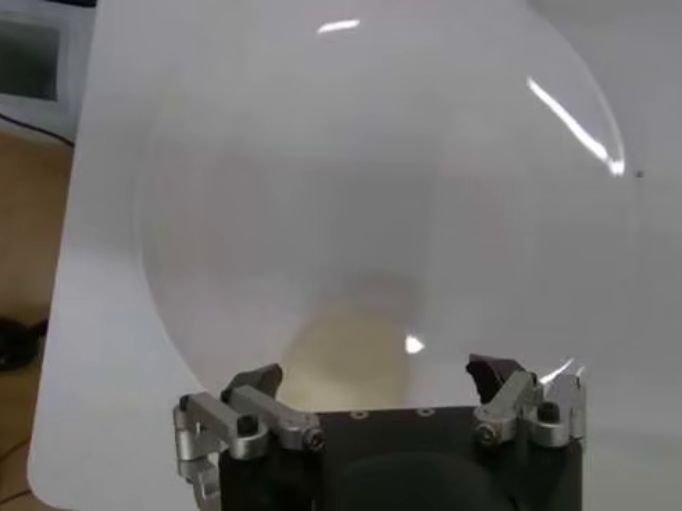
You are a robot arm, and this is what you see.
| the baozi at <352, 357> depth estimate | 28.9 cm |
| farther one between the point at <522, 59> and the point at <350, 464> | the point at <522, 59> |
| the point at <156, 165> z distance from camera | 29.4 cm |
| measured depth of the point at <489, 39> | 30.1 cm |
